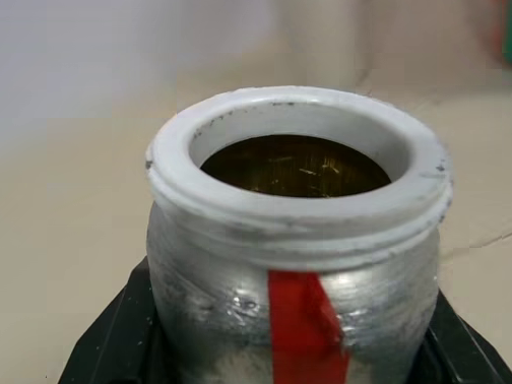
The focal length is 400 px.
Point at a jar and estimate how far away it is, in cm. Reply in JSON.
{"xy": [299, 283], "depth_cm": 5.3}
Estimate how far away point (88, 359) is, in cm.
6.0
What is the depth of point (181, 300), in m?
0.059
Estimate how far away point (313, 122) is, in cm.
6.7
